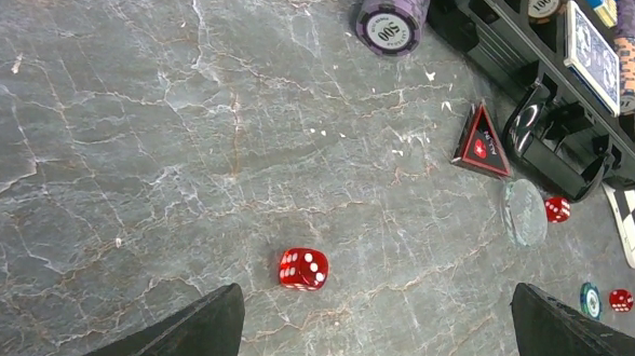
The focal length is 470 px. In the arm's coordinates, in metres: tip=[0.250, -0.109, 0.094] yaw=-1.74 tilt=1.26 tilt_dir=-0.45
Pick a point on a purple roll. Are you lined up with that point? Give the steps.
Purple roll: at (396, 2)
Spot straight below the gripper: (250, 316)
Offset right in the image ~ 0.056 m
Offset up in the image ~ 0.179 m
Image right, in the arm's axes = (cos(yaw), sin(yaw)) = (cos(-1.74), sin(-1.74)) = (-0.168, -0.986)
Image up, in the arm's axes = (-sin(yaw), cos(yaw)) = (0.986, -0.168)
Move = offset right * image right + offset up * image up = 0.056 * (-0.168, -0.986) + 0.179 * (0.986, -0.168) = (0.167, -0.085) m
New position = tip + move = (0.250, -0.109) + (0.167, -0.085) = (0.417, -0.194) m
Length of the move = sqrt(0.167**2 + (-0.085)**2) = 0.187 m
Lined up (within 0.02 m)? 0.187 >= 0.02, so no
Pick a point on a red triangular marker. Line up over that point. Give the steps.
Red triangular marker: at (478, 155)
Spot straight below the gripper: (250, 316)
Offset right in the image ~ 0.169 m
Offset up in the image ~ 0.129 m
Image right, in the arm's axes = (cos(yaw), sin(yaw)) = (cos(-1.74), sin(-1.74)) = (-0.168, -0.986)
Image up, in the arm's axes = (-sin(yaw), cos(yaw)) = (0.986, -0.168)
Move = offset right * image right + offset up * image up = 0.169 * (-0.168, -0.986) + 0.129 * (0.986, -0.168) = (0.099, -0.188) m
New position = tip + move = (0.250, -0.109) + (0.099, -0.188) = (0.349, -0.297) m
Length of the move = sqrt(0.099**2 + (-0.188)**2) = 0.212 m
Lined up before moving (within 0.02 m)? 0.212 >= 0.02, so no
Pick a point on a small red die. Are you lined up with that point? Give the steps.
Small red die: at (555, 204)
Spot straight below the gripper: (250, 316)
Offset right in the image ~ 0.278 m
Offset up in the image ~ 0.115 m
Image right, in the arm's axes = (cos(yaw), sin(yaw)) = (cos(-1.74), sin(-1.74)) = (-0.168, -0.986)
Image up, in the arm's axes = (-sin(yaw), cos(yaw)) = (0.986, -0.168)
Move = offset right * image right + offset up * image up = 0.278 * (-0.168, -0.986) + 0.115 * (0.986, -0.168) = (0.067, -0.293) m
New position = tip + move = (0.250, -0.109) + (0.067, -0.293) = (0.317, -0.402) m
Length of the move = sqrt(0.067**2 + (-0.293)**2) = 0.301 m
Lined up (within 0.02 m)? 0.301 >= 0.02, so no
